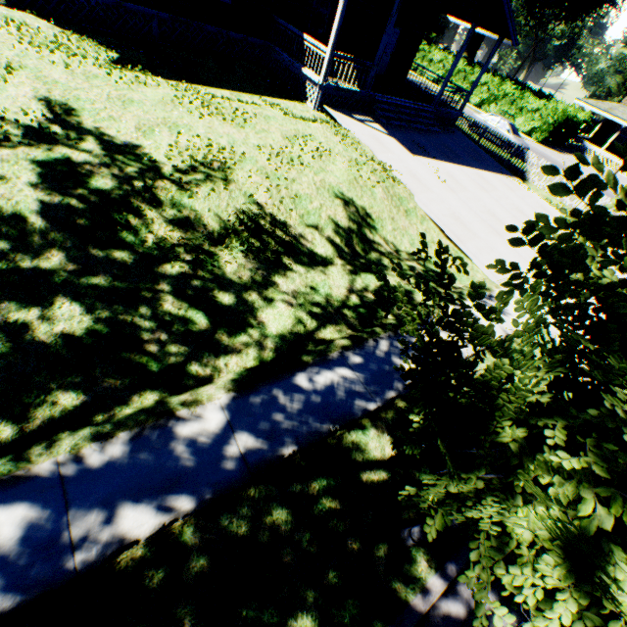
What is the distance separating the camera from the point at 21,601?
2686 mm

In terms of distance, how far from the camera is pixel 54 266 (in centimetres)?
491

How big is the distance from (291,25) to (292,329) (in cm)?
1487

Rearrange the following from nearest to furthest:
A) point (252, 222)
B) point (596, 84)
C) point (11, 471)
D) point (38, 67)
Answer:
point (11, 471)
point (252, 222)
point (38, 67)
point (596, 84)

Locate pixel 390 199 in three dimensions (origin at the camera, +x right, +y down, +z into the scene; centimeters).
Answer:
(238, -354, 972)

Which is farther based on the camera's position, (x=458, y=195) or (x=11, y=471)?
(x=458, y=195)

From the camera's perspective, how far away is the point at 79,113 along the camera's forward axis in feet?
23.4

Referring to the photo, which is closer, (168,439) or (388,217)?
(168,439)

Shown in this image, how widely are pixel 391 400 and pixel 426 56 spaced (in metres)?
46.7

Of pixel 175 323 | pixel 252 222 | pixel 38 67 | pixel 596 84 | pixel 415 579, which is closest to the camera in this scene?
pixel 415 579

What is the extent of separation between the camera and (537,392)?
229cm

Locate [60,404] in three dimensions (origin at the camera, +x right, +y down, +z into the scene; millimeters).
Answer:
(-3096, 1108, 3832)

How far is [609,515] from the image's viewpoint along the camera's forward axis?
1267mm

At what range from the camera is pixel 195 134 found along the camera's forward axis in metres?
8.09

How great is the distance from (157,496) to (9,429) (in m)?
1.84

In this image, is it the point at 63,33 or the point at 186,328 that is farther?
the point at 63,33

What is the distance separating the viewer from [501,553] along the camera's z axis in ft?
5.71

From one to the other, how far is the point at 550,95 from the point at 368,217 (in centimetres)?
6452

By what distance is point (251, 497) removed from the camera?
3691 millimetres

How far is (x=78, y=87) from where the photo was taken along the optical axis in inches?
307

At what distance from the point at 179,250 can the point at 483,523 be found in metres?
6.10

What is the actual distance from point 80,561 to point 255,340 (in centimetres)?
325

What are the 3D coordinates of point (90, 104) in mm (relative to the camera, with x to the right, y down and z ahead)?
(-5310, -4983, 7469)
